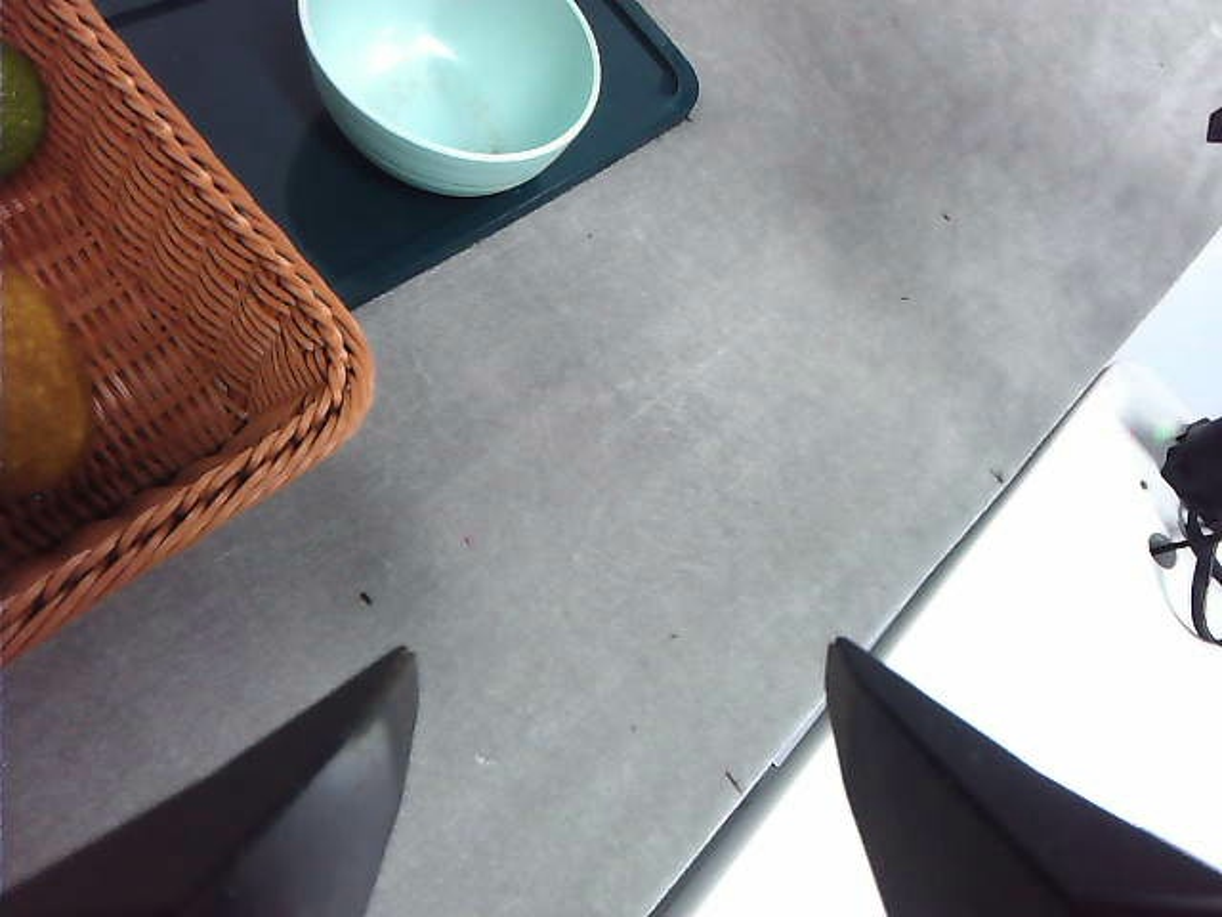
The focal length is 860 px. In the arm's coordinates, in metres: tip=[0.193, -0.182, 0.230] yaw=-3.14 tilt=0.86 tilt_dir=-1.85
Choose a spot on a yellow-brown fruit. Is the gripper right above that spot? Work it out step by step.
Yellow-brown fruit: at (18, 107)
Spot straight below the gripper: (445, 797)
Error right in the picture ≈ -0.166 m
Error up in the picture ≈ 0.200 m
Picture right, in the arm's axes = (cos(yaw), sin(yaw)) = (cos(-3.14), sin(-3.14)) = (-1.000, -0.002)
Picture up, in the arm's axes = (-sin(yaw), cos(yaw)) = (0.002, -1.000)
Move = error right · picture right + error up · picture up = -0.166 · (-1.000, -0.002) + 0.200 · (0.002, -1.000) = (0.166, -0.200) m
Target = tip + move = (0.193, -0.182) + (0.166, -0.200) = (0.359, -0.382) m
Length of the move = √(0.166² + (-0.200)²) = 0.260 m
Lined up (within 0.02 m)? 0.260 ≥ 0.02, so no
